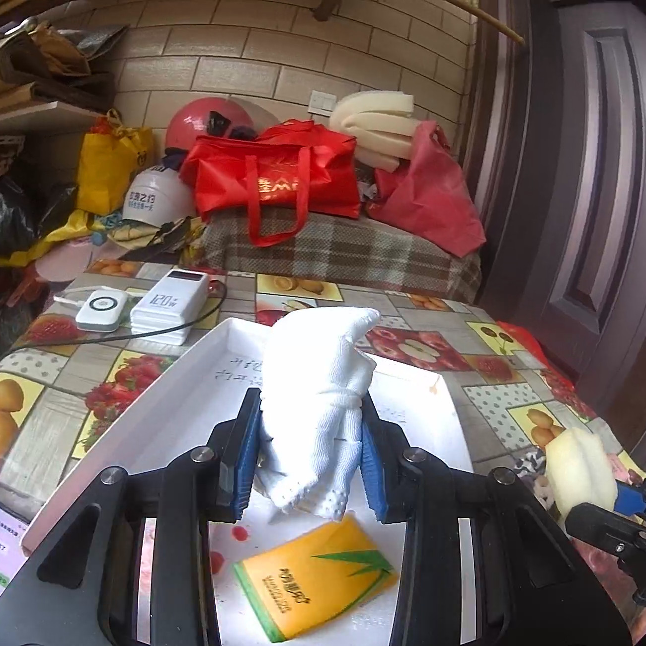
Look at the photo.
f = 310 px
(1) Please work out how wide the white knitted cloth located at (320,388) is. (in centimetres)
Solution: 3 cm
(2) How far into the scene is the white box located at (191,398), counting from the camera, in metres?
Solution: 0.26 m
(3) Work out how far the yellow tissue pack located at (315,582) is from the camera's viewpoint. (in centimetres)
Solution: 11 cm
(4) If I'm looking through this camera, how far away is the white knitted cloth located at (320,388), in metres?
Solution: 0.09 m
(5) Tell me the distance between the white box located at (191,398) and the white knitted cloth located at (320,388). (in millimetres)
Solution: 202 mm
